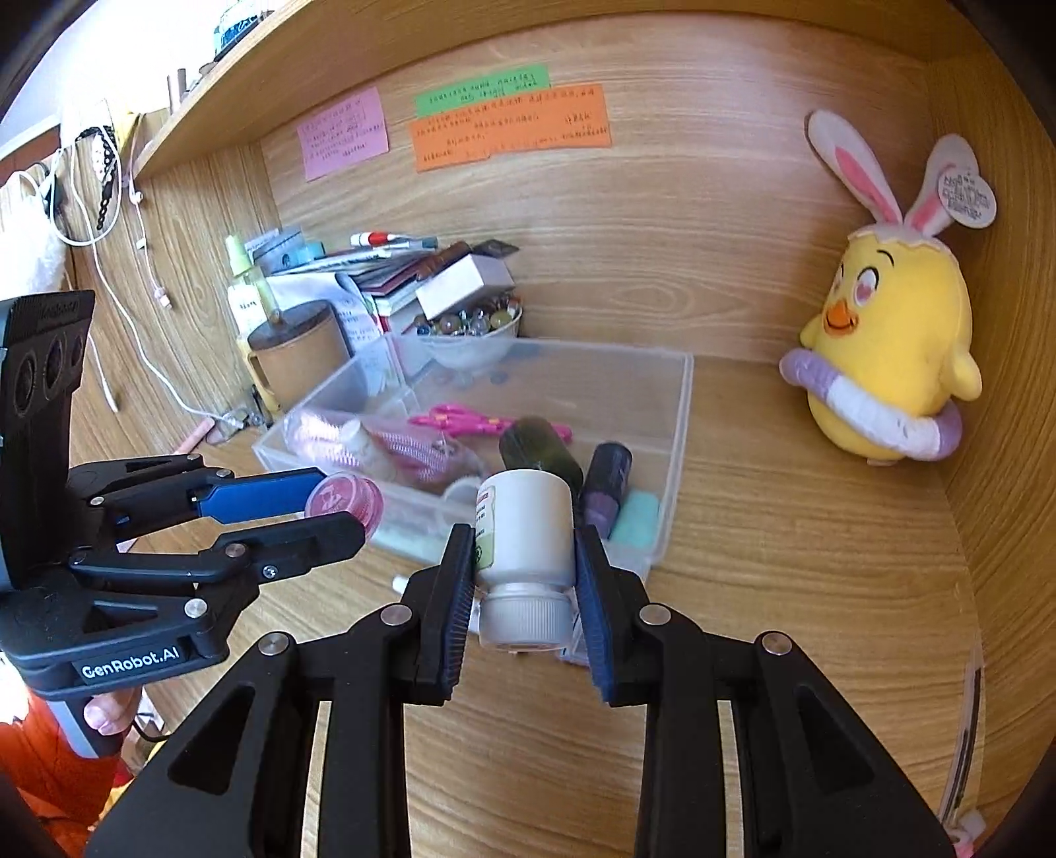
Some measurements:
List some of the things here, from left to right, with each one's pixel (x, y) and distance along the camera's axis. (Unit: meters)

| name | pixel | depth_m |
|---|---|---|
| brown cylindrical container | [293, 356] | 0.318 |
| pink sticky note | [352, 131] | 0.346 |
| pink scissors | [454, 420] | 0.328 |
| white small box | [472, 278] | 0.351 |
| dark green bottle | [530, 442] | 0.249 |
| orange sticky note | [574, 116] | 0.279 |
| dark purple bottle | [606, 484] | 0.236 |
| clear plastic box | [638, 398] | 0.283 |

